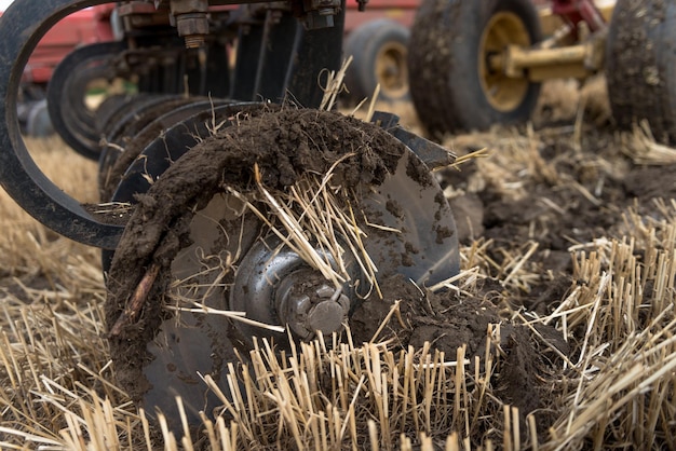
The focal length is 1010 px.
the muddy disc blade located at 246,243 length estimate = 0.60 m
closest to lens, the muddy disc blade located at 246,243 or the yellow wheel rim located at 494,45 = The muddy disc blade
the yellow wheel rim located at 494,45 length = 0.34 m
